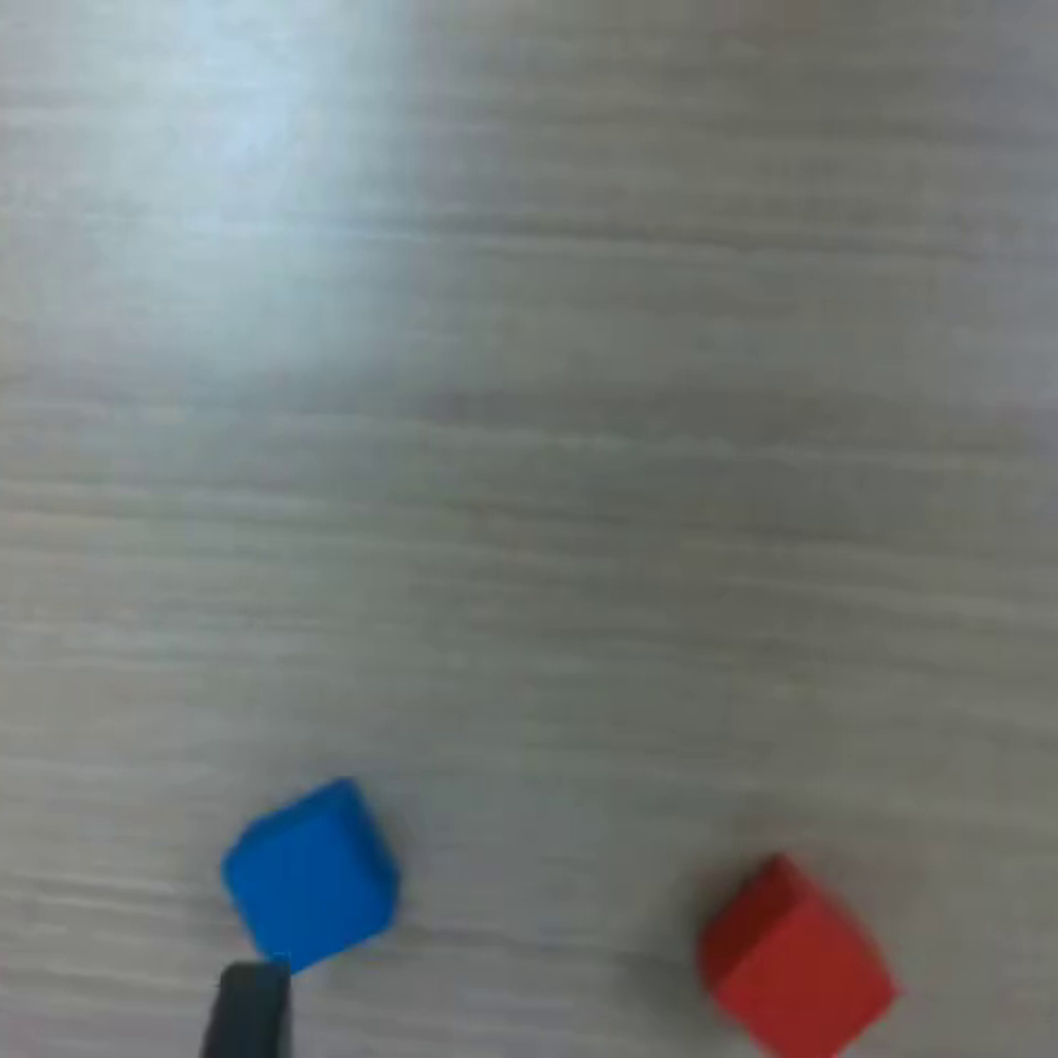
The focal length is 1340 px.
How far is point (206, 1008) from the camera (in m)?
0.293
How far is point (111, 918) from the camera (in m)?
0.293
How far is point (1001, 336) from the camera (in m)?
0.256
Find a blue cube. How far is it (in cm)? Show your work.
Pixel: (311, 871)
Endpoints: (241, 915), (385, 843)
Apparent span = √((385 − 241)² + (915 − 843)²) = 161 px
True span ≈ 3.2 cm
Distance = focal length × true span / apparent span = 1340 × 3.2 / 161 = 26.6 cm
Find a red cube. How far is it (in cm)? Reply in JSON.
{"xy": [796, 970], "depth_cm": 25.0}
